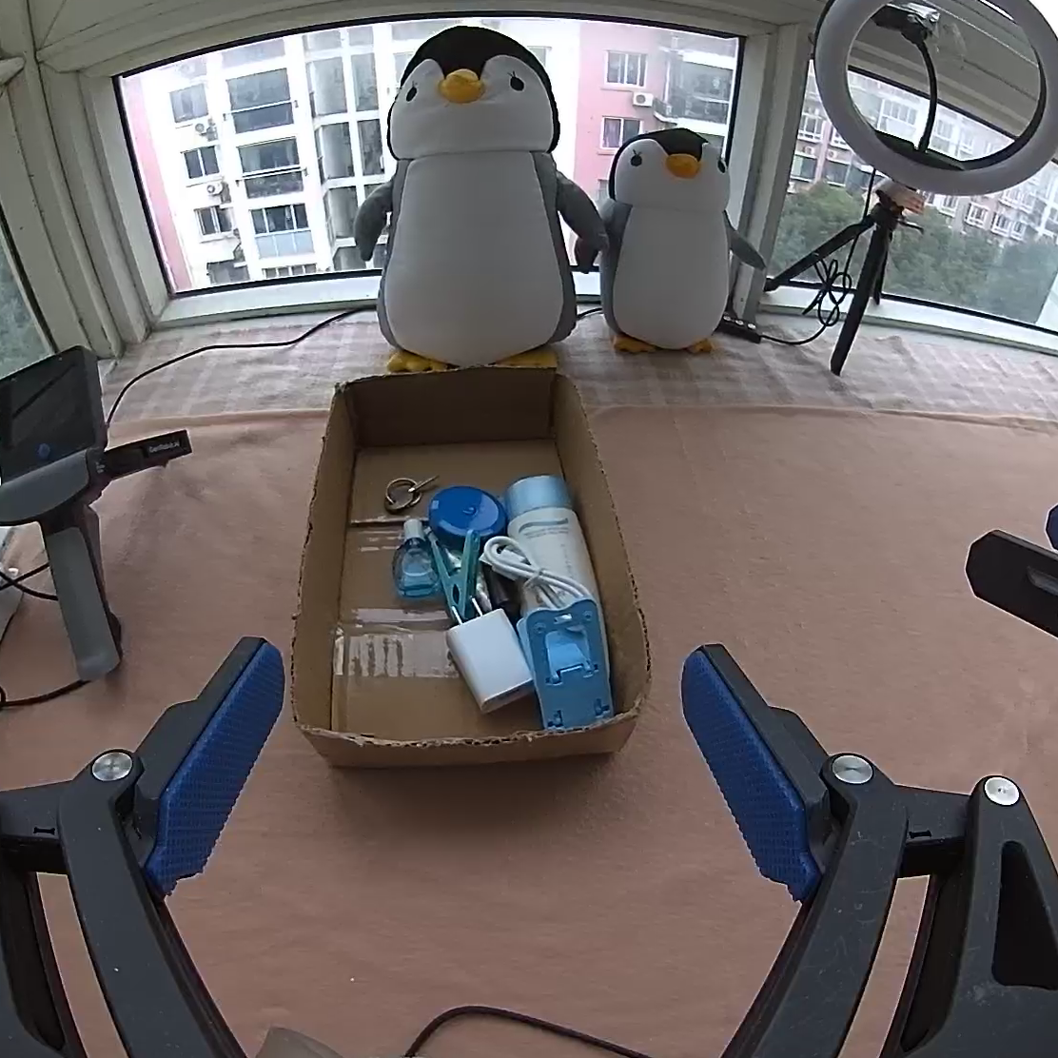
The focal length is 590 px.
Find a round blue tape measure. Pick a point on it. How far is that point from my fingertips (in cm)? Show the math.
Where the fingertips would meet: at (483, 637), depth ≈ 13.1 cm
Round blue tape measure: at (457, 510), depth ≈ 38.2 cm
Ahead = object depth − fingertip depth = 38.2 − 13.1 = 25.1 cm
Right of the fingertips ≈ -1.7 cm
Down from the fingertips ≈ -1.8 cm
Total distance = √(ahead² + right² + down²) = √(25.1² + (-1.7)² + (-1.8)²) = 25.2 cm
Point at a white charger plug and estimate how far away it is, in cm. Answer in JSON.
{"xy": [488, 652], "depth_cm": 30.7}
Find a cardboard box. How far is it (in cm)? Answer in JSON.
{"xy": [377, 687], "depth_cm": 31.9}
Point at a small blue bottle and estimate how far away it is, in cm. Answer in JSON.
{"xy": [414, 571], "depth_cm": 35.9}
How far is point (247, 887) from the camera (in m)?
0.238
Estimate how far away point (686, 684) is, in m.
0.111
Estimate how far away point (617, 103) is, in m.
0.487
